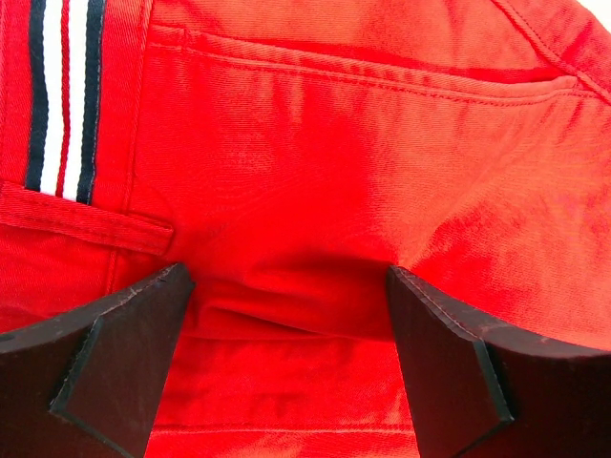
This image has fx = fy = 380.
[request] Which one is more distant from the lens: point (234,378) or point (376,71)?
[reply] The farther one is point (234,378).
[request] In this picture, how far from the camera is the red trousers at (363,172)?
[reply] It's roughly 137 mm from the lens.
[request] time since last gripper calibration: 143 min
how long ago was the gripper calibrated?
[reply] The gripper was last calibrated 143 minutes ago.
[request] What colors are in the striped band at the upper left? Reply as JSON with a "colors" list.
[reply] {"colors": ["navy", "white", "red"]}
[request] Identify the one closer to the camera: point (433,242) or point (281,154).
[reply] It looks like point (281,154) is nearer.
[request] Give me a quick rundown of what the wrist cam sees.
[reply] A bright red garment with visible stitching and a pocket-like opening fills most of the view, with a striped band at the upper left. Two dark gripper fingers come in from the bottom corners, and a bit of pale background shows at the top right.
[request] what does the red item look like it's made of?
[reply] Woven fabric, like cotton twill or denim
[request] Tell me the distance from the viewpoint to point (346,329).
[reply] Depth: 151 mm.
